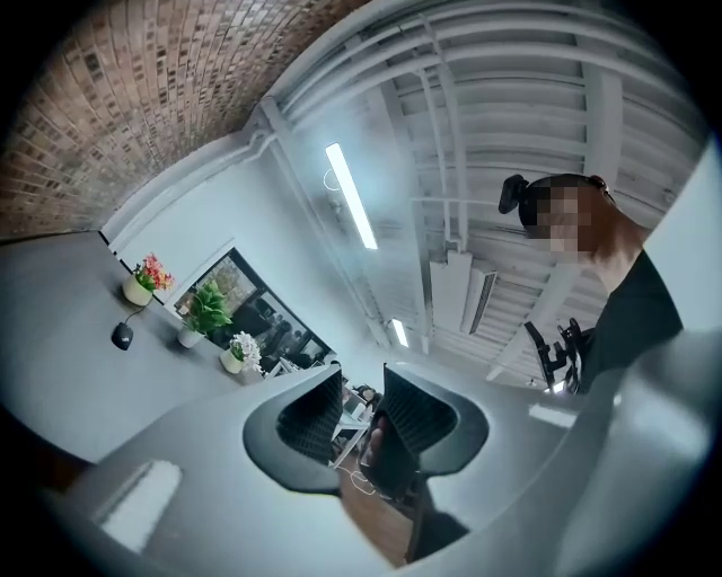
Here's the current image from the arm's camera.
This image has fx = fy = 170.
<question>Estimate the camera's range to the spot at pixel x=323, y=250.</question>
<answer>It's about 351.0 cm away.</answer>
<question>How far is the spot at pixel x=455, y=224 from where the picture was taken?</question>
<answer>178.5 cm, roughly.</answer>
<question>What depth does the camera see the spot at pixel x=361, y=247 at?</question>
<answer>Its depth is about 317.6 cm.</answer>
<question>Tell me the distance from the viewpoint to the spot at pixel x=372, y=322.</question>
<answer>Around 454.7 cm.</answer>
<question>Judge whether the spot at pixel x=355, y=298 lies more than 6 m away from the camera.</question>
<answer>No</answer>
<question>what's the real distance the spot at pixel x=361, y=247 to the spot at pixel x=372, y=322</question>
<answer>approx 222.9 cm</answer>
